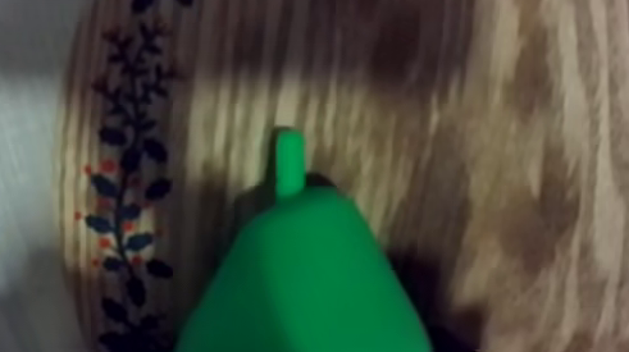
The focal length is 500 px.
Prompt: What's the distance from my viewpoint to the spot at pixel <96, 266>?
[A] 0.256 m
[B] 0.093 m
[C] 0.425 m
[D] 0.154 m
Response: D

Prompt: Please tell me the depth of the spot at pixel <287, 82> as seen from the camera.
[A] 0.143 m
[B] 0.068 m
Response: A

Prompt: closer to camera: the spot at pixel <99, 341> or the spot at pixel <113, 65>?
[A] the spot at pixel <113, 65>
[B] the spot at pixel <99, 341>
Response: A

